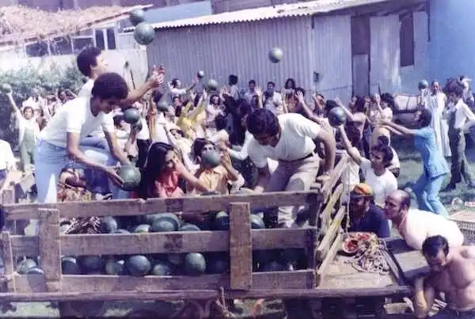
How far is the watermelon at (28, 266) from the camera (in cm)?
556.6
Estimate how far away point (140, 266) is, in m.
5.195
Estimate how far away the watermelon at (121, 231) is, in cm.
545.3
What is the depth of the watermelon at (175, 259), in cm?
526.6
